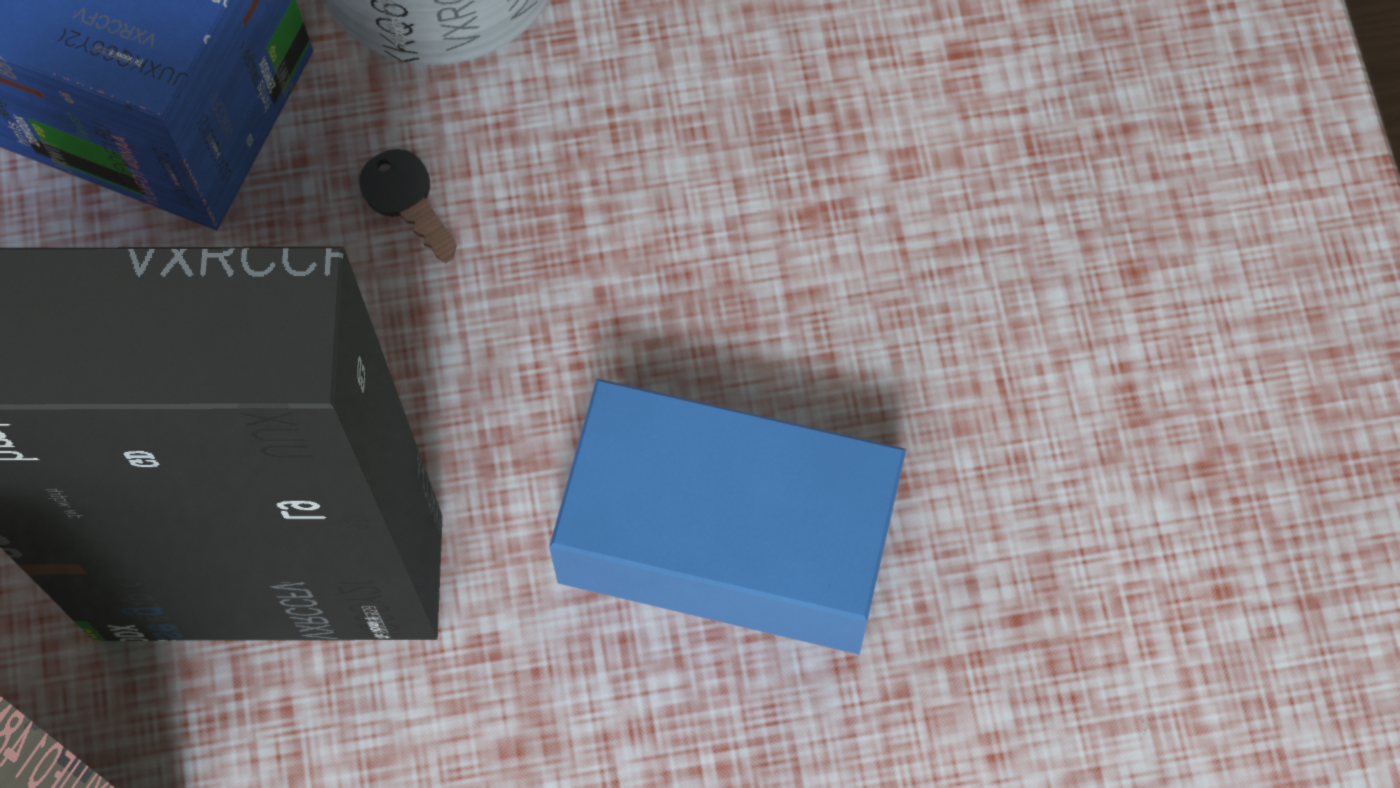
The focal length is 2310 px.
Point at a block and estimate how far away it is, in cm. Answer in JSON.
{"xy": [726, 515], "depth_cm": 61.3}
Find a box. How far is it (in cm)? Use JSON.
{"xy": [210, 447], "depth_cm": 49.0}
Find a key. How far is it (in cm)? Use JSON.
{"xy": [406, 197], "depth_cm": 68.4}
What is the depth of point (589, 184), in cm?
68.9
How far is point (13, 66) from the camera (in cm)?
62.7
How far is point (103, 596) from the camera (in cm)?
59.7
